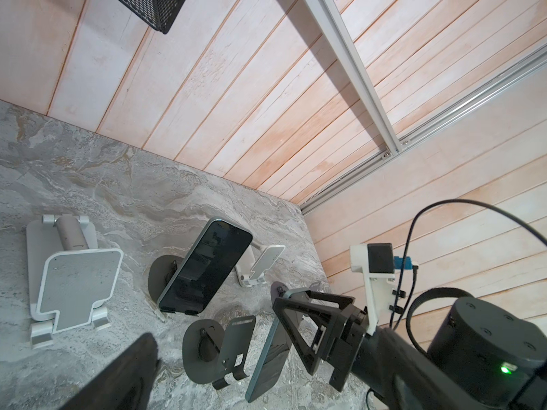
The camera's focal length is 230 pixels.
Question: The dark round-based phone stand located at (164, 265): nearer than 0.2 meters to the end effector's fingertips? Reply YES or NO.
Answer: NO

Question: Is the white stand located at (73, 271) sitting left or right of the fingertips?
Answer: left

